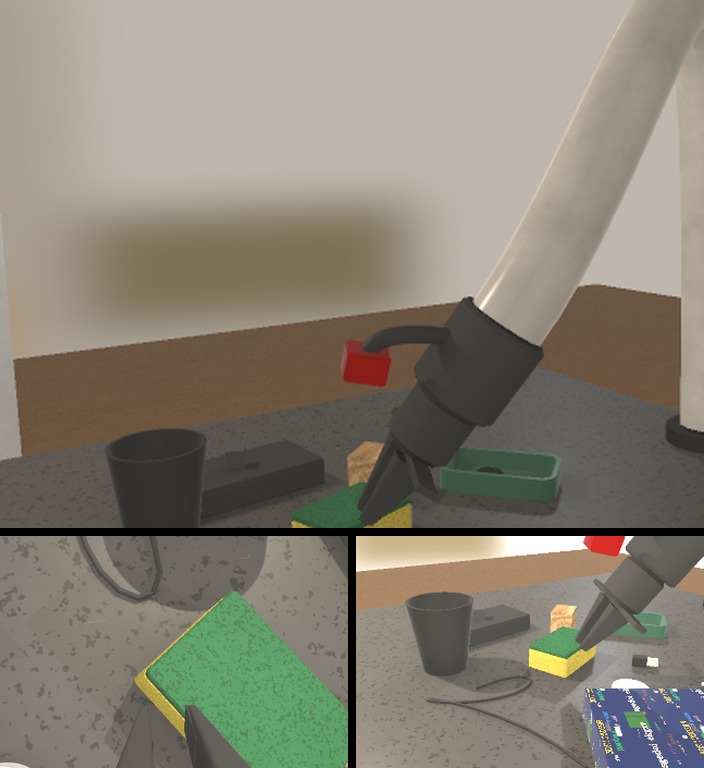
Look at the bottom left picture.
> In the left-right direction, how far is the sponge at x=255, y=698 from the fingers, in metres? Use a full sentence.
The horizontal offset in the image from the tool tip to the sponge at x=255, y=698 is 0.041 metres to the right.
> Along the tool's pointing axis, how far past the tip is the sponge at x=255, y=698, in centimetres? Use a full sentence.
The remaining forward travel before the fingers are even with the sponge at x=255, y=698 is 1.8 centimetres.
